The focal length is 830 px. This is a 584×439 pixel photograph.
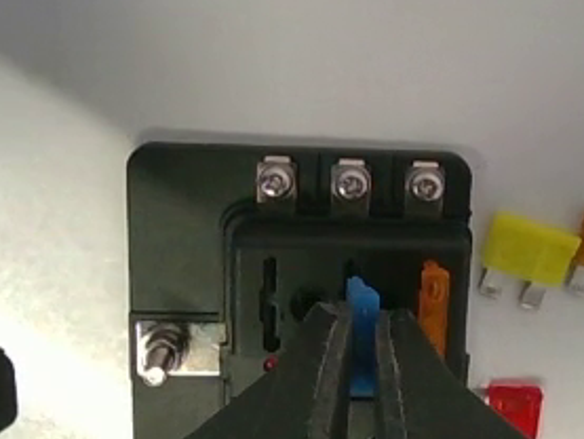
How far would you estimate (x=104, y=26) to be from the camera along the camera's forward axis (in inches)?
6.62

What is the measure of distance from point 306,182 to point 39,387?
7.5cm

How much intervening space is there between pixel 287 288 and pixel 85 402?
0.059 meters

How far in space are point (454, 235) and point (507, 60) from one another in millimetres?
38

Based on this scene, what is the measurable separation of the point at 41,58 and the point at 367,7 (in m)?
0.066

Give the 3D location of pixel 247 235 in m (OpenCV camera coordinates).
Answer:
(-0.008, 0.003, 0.159)

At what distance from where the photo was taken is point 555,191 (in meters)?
0.172

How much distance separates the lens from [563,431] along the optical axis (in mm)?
185

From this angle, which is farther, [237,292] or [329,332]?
[237,292]

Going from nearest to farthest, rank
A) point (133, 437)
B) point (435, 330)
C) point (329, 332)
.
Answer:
point (329, 332) < point (435, 330) < point (133, 437)

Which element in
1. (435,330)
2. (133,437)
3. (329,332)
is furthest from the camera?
(133,437)

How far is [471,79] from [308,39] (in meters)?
0.034

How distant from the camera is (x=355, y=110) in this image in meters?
0.170

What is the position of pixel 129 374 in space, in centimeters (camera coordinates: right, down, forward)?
(-3.4, 3.3, 18.1)

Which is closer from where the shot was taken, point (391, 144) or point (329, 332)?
point (329, 332)

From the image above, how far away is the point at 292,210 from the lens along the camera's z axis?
167 mm

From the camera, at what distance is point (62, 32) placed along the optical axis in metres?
0.169

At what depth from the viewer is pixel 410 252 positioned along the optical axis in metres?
0.158

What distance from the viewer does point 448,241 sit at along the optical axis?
0.525 feet

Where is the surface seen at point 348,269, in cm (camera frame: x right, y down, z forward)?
(1.1, 0.9, 15.9)

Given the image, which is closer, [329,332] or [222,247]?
[329,332]

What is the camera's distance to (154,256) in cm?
17.4
